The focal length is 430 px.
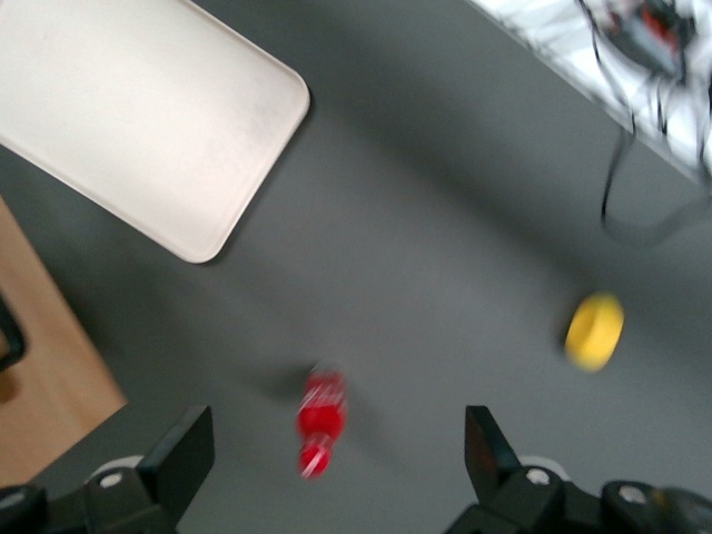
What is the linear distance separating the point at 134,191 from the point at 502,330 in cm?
51.4

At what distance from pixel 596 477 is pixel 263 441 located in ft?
1.56

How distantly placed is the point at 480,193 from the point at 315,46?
0.901 feet

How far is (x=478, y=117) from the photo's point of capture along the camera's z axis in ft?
1.76

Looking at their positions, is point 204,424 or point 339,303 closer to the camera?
point 204,424

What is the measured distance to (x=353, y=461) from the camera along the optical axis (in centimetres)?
59.7

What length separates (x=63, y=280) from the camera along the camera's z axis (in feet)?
1.84

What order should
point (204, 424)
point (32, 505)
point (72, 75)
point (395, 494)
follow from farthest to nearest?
point (395, 494)
point (72, 75)
point (204, 424)
point (32, 505)

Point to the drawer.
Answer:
[50, 384]

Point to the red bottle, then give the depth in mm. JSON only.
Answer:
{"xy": [317, 421], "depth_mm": 447}

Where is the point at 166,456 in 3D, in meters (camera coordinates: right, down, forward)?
(-0.050, 0.049, 0.110)

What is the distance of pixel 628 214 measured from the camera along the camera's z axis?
55.3 centimetres

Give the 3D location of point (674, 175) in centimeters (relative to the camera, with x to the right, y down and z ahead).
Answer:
(40.5, -11.9, 54.7)

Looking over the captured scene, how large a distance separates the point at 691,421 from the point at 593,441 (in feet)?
0.46

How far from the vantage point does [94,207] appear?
0.55 meters

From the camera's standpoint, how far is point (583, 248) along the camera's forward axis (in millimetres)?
559

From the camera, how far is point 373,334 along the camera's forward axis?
57.3 centimetres

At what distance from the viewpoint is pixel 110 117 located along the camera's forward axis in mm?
534

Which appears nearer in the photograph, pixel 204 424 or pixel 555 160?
pixel 204 424
